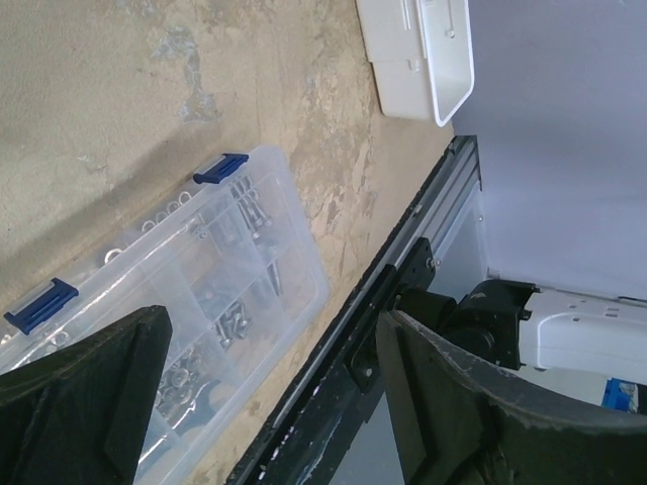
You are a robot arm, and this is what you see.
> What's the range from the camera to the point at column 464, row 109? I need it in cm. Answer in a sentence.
The point at column 464, row 109 sits 63.4 centimetres from the camera.
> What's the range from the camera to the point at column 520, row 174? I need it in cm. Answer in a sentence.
The distance from the camera to the point at column 520, row 174 is 66.1 centimetres.
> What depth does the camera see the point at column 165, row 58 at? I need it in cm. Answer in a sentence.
The distance between the camera and the point at column 165, row 58 comes out to 24.5 centimetres.
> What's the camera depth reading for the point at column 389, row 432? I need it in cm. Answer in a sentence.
The distance from the camera to the point at column 389, row 432 is 57.9 centimetres.
